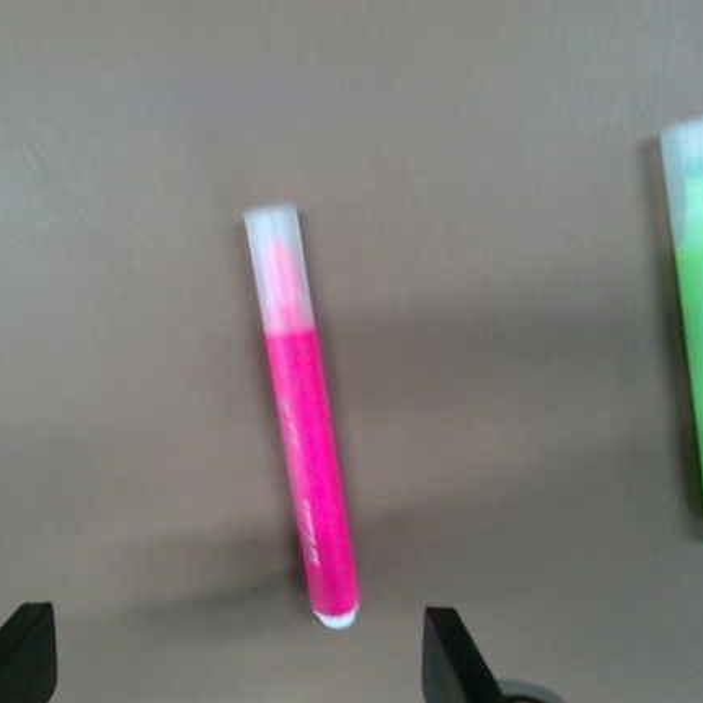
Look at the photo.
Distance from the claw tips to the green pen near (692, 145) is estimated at 18.5 centimetres.
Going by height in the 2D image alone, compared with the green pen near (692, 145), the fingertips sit lower.
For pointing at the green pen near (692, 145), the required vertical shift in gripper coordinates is up.
